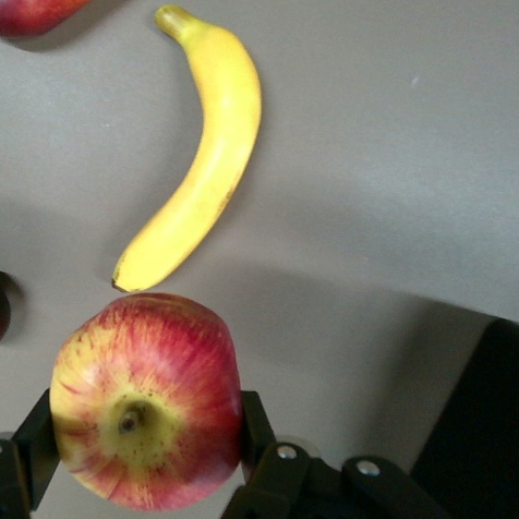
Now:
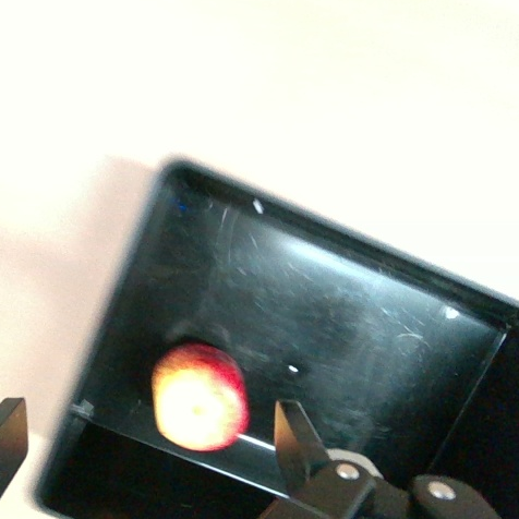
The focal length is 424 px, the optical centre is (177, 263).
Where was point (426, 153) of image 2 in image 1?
out of view
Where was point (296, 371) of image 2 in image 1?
out of view
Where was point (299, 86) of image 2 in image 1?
out of view
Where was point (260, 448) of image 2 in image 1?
out of view
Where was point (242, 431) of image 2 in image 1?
out of view
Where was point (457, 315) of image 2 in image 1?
out of view
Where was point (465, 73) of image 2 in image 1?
out of view
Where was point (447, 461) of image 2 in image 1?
out of view
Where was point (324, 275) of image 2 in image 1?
out of view
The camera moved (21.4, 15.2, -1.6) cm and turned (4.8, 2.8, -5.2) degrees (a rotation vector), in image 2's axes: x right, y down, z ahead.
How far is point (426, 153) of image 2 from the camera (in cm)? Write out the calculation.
In image 1: out of view, so can't triangulate
Estimated depth ≈ 32.8 cm
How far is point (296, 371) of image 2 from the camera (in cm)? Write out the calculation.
In image 1: out of view, so can't triangulate
Estimated depth ≈ 35.7 cm
